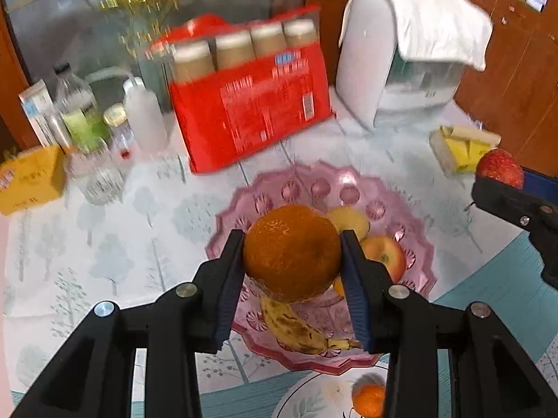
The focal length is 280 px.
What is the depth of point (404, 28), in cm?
35.3
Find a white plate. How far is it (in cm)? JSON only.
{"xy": [313, 406], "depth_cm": 24.3}
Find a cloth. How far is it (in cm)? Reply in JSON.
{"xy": [436, 25], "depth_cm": 37.6}
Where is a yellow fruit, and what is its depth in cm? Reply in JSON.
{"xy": [349, 220], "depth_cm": 34.2}
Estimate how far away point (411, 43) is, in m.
0.37
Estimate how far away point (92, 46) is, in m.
0.41
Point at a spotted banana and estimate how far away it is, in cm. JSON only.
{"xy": [290, 323], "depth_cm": 25.6}
